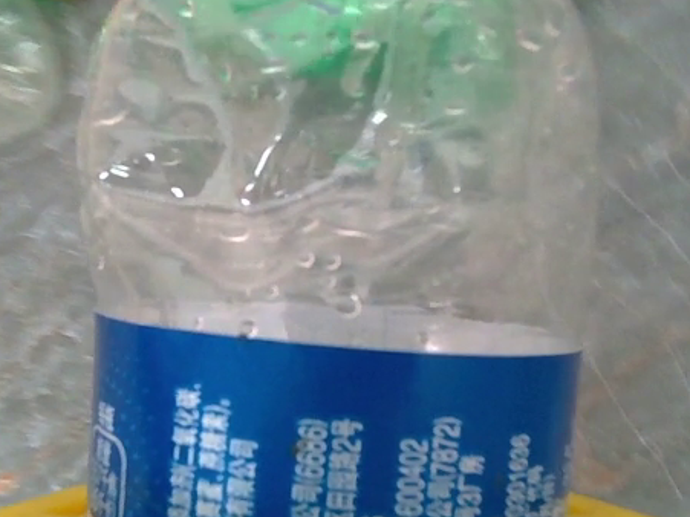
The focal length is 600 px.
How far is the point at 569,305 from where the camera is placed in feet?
0.56

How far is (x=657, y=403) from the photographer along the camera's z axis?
162 mm

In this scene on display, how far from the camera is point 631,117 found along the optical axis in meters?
0.18

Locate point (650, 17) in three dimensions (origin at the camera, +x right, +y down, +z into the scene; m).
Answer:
(0.095, -0.075, 0.192)

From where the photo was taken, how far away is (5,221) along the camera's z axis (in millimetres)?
228

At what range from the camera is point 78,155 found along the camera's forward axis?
226 millimetres

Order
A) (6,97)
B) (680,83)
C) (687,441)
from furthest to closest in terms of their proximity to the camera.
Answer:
(6,97)
(680,83)
(687,441)

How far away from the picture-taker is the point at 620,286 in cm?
17.2

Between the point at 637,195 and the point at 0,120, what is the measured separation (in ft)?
0.73

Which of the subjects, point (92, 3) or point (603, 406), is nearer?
point (603, 406)

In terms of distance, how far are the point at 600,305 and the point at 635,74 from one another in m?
0.07

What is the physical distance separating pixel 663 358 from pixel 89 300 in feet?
0.60

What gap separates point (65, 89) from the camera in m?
0.24

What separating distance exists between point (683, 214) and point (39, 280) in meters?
0.22

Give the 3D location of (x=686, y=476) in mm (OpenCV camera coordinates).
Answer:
(88, 56, 156)

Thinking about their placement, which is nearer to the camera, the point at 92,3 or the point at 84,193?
the point at 84,193

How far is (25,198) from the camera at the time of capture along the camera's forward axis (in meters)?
0.23
